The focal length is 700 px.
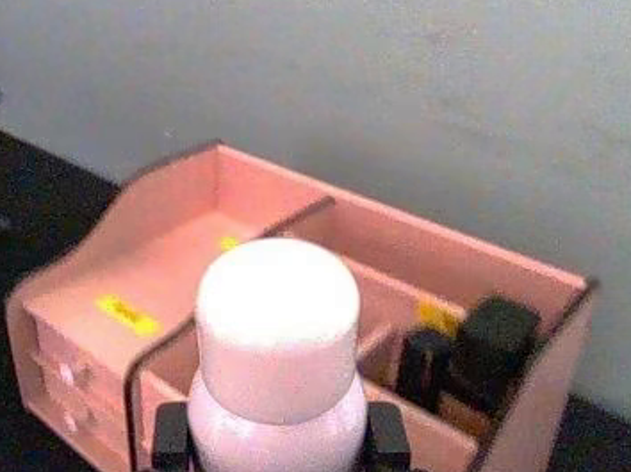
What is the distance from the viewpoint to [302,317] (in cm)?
13.0

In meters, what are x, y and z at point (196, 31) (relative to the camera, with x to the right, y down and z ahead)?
(-0.105, -0.182, 0.610)

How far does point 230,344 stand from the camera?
0.426ft

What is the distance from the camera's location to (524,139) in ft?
1.556

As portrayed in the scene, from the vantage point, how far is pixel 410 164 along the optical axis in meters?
0.533

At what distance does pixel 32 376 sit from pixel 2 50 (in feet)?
1.716

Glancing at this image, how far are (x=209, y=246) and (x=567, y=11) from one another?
0.272 metres

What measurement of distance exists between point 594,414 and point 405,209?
192mm

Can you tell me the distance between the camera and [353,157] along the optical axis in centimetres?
56.2

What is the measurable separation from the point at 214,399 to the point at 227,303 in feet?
0.074

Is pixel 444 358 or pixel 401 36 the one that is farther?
pixel 401 36

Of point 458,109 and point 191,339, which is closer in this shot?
point 191,339

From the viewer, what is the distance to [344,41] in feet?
1.724

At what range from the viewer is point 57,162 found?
0.795 metres

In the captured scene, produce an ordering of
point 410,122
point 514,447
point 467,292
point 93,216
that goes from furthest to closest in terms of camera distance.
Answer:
1. point 93,216
2. point 410,122
3. point 467,292
4. point 514,447

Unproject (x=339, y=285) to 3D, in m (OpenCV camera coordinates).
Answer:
(0.004, 0.010, 0.137)

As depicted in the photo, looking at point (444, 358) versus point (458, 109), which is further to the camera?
point (458, 109)

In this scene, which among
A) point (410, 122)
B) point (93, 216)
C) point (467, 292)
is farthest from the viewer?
point (93, 216)

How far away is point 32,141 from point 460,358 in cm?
68.6

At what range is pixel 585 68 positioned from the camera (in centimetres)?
43.4

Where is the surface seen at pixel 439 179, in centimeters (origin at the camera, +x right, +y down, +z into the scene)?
(8.9, -4.2, 52.4)

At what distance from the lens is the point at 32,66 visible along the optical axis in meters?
0.782

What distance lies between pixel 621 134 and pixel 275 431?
14.47 inches
